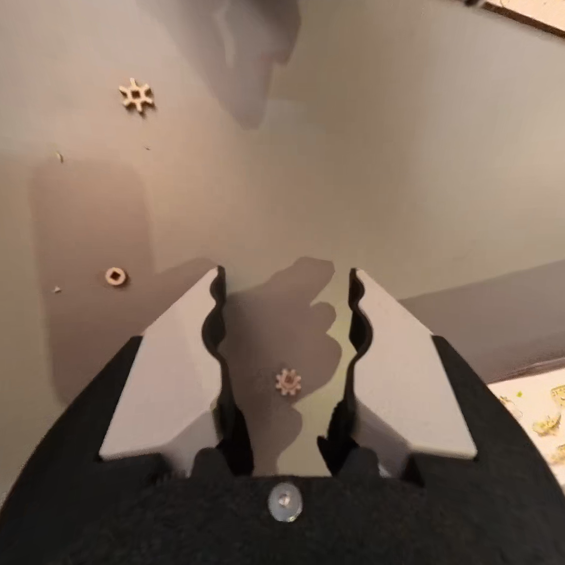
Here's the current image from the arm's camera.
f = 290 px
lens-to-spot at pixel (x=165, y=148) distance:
0.16 m
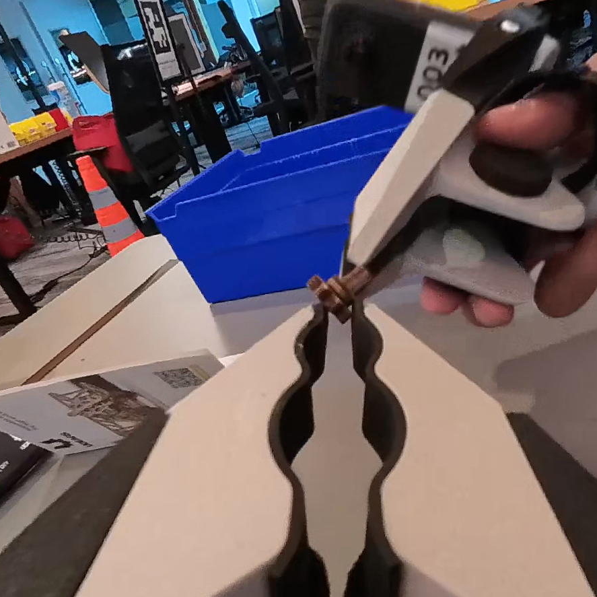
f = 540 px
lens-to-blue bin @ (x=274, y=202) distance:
0.46 m
